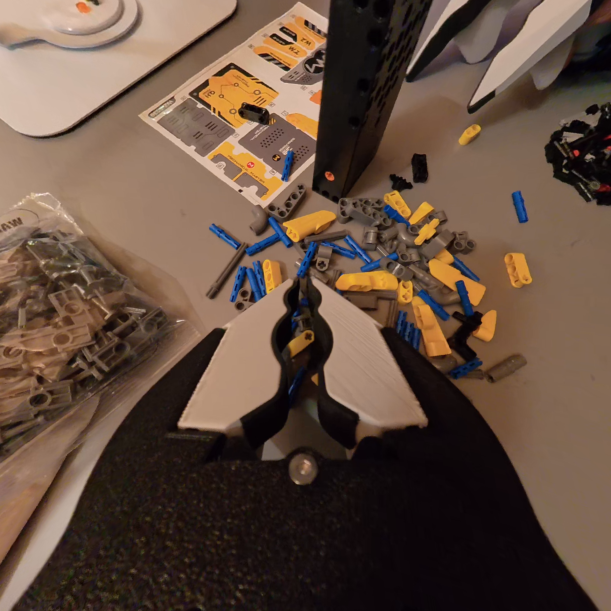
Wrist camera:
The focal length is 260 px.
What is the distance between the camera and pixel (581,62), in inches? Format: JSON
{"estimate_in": 9}
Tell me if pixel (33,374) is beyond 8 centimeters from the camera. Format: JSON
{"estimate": true}
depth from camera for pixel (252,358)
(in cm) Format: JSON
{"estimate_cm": 8}
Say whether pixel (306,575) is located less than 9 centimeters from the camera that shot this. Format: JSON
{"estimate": true}
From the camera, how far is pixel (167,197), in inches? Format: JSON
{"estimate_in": 7}
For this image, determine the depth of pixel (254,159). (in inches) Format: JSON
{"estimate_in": 8}
